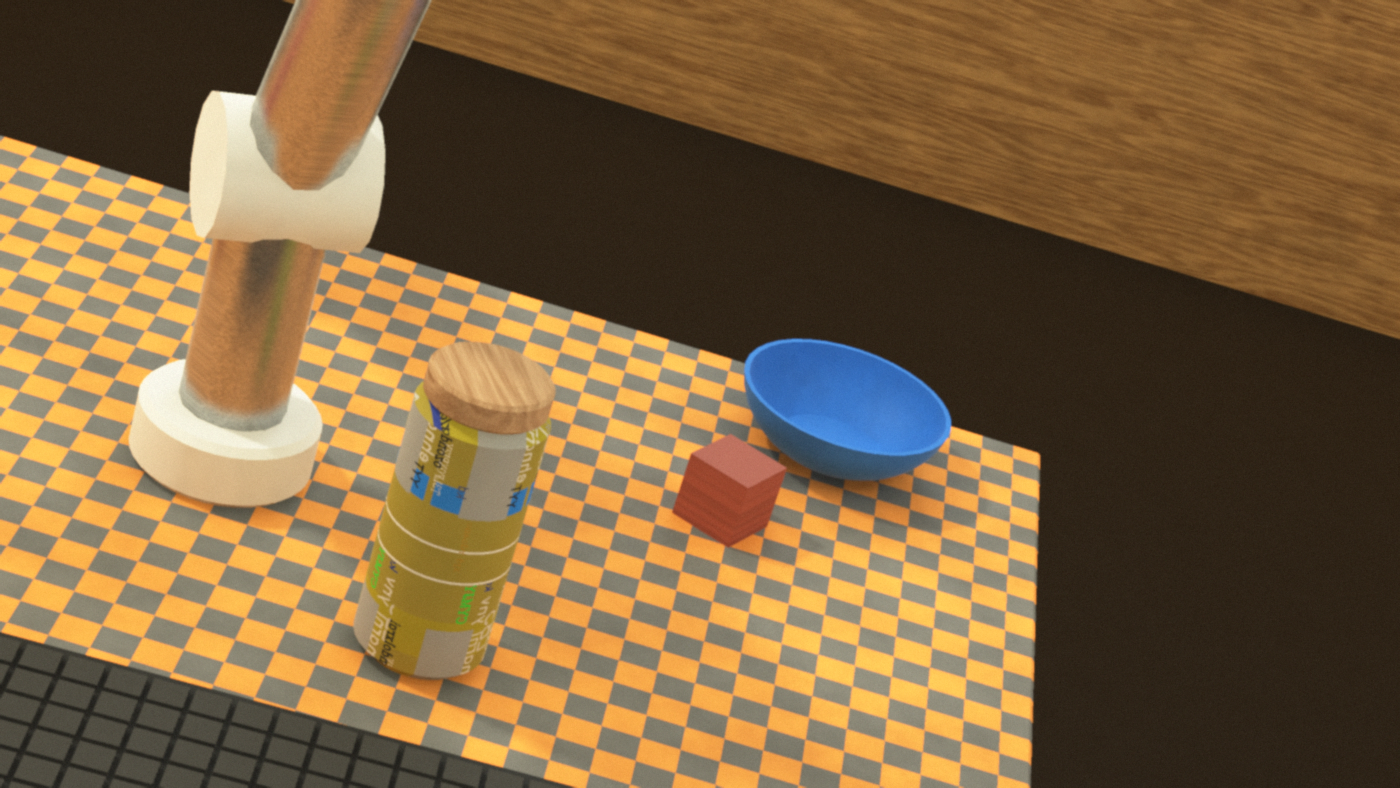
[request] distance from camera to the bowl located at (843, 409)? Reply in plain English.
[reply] From the look of it, the bowl located at (843, 409) is 172 centimetres from the camera.
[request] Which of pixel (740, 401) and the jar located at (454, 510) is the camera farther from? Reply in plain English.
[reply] Ranking pixel (740, 401) and the jar located at (454, 510) by depth, the farther comes out as pixel (740, 401).
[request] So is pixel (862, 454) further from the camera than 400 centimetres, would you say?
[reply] no
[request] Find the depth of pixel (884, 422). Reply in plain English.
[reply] Pixel (884, 422) sits 172 centimetres from the camera.
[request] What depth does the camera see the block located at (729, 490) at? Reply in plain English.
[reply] The range from the camera to the block located at (729, 490) is 156 centimetres.
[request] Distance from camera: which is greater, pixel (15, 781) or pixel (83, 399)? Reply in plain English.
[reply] Of pixel (15, 781) and pixel (83, 399), the camera is farther from pixel (83, 399).
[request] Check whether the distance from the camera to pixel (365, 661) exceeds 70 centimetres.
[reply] yes
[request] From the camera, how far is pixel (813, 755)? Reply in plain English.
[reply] The distance from the camera to pixel (813, 755) is 143 centimetres.
